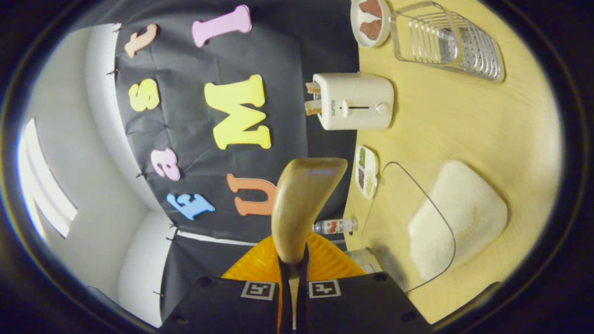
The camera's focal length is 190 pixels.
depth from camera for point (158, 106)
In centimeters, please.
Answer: 75.5
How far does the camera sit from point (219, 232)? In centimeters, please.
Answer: 103.6
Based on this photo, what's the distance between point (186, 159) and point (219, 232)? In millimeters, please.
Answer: 568
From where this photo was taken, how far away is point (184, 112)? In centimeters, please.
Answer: 76.4
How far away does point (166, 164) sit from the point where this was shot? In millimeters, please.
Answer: 902
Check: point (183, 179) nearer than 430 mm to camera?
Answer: no
